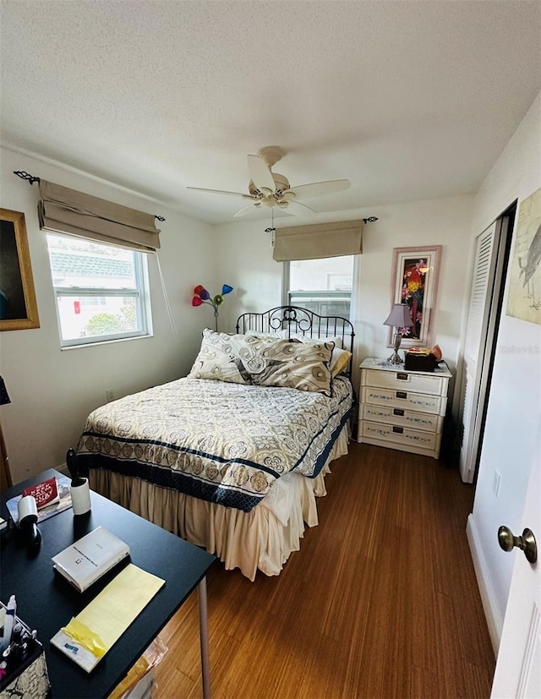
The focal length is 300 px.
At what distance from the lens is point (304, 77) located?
1.30 metres

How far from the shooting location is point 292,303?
365cm

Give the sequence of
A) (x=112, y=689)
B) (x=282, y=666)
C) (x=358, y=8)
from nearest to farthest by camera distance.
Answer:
(x=112, y=689)
(x=358, y=8)
(x=282, y=666)

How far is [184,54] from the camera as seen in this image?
119cm

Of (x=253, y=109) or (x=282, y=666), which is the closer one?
(x=282, y=666)

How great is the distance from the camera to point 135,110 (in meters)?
1.54

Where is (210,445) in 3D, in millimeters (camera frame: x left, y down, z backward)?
(331, 528, -1630)

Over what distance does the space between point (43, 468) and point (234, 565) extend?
1.73 metres

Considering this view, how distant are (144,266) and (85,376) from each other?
3.96 feet

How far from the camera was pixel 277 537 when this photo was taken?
1.59 metres

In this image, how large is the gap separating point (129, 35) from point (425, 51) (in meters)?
1.13

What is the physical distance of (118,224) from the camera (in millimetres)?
2607

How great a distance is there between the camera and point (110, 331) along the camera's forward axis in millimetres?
2807

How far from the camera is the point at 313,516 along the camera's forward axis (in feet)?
6.34

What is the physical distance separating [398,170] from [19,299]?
9.45 ft

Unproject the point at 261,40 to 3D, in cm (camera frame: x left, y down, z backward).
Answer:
(3, -116, -112)

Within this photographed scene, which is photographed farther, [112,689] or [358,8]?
[358,8]

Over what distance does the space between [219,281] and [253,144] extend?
2.25 metres

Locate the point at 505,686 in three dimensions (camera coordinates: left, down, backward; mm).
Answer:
(-556, 800, -705)

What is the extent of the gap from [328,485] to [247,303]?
93.6 inches

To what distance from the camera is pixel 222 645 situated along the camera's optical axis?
1.27 metres

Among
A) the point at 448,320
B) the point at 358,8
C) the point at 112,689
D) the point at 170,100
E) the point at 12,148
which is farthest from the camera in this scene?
the point at 448,320

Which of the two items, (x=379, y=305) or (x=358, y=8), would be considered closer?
(x=358, y=8)
